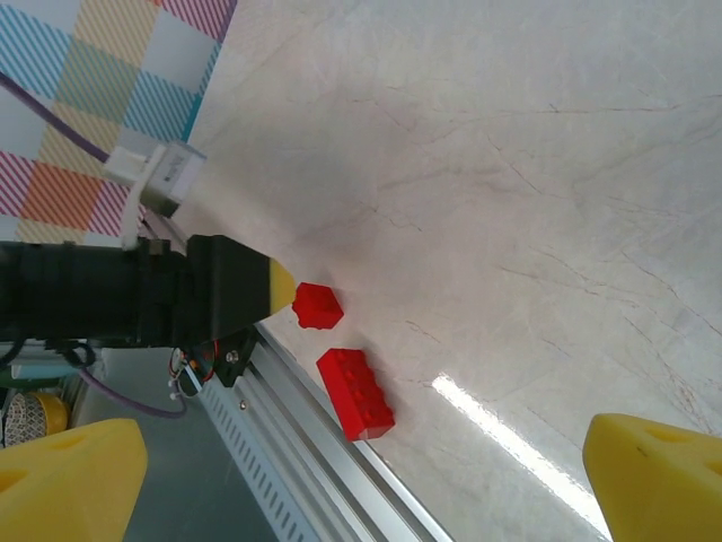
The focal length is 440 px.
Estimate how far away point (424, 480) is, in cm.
28.5
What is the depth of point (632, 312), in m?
0.22
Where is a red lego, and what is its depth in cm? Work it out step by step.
Position in the image: (362, 409)
Edge pixels: (333, 349), (375, 437)
Apparent size = √((375 - 333)² + (437 - 349)²) = 98 px
Physical size ≈ 6.6 cm
Distance from the camera = focal length × physical size / apparent size = 440 × 6.6 / 98 = 29.6 cm
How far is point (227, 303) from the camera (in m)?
0.25
